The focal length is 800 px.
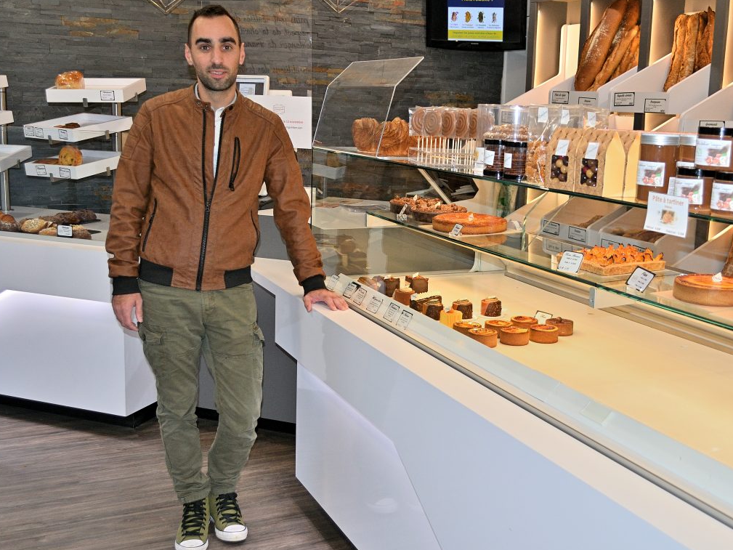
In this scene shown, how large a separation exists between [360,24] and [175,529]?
353cm

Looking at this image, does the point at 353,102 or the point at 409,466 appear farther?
the point at 353,102

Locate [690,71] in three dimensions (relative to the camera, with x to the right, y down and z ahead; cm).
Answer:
(141, -89, 348)

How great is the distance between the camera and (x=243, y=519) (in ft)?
9.34

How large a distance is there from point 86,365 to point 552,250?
7.97 feet

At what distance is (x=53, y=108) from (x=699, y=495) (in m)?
3.71

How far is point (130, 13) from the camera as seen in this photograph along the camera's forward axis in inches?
166

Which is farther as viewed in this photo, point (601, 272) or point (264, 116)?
point (264, 116)

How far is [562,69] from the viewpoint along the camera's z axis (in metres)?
4.50

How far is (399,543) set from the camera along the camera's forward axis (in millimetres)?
2243

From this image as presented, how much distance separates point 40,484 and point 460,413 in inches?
78.5

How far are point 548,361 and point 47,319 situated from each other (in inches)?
103

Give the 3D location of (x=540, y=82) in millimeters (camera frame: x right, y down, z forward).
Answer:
(1007, -1112, 4607)

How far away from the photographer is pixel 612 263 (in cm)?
171

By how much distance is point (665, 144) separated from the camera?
5.12 feet

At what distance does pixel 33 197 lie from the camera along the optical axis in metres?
3.79

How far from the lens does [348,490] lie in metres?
2.55

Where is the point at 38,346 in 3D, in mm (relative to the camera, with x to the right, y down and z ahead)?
(-1529, 336, 3692)

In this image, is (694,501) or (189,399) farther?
(189,399)

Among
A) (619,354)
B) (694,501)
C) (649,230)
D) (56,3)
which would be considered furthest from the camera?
(56,3)

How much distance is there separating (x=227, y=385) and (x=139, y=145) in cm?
82

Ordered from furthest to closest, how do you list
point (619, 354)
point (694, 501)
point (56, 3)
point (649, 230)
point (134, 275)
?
point (56, 3) > point (134, 275) > point (619, 354) > point (649, 230) > point (694, 501)

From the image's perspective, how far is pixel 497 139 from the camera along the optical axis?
81.3 inches
